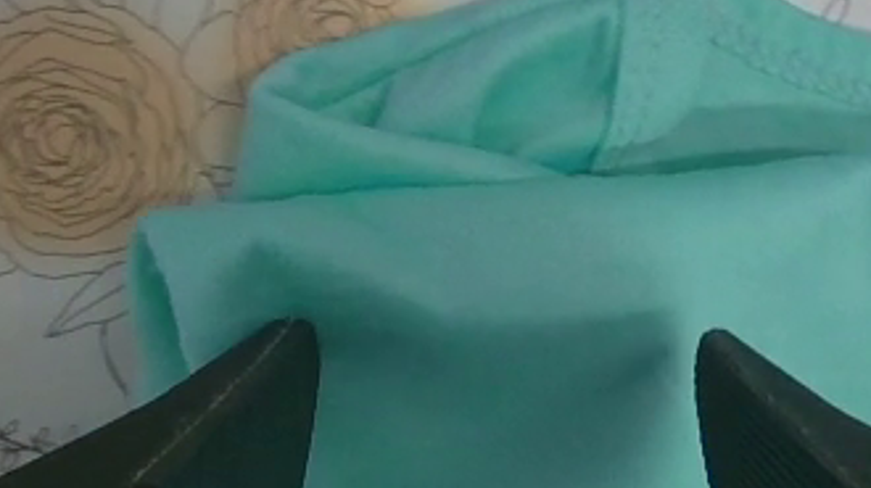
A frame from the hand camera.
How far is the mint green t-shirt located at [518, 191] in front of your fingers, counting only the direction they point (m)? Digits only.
0.023
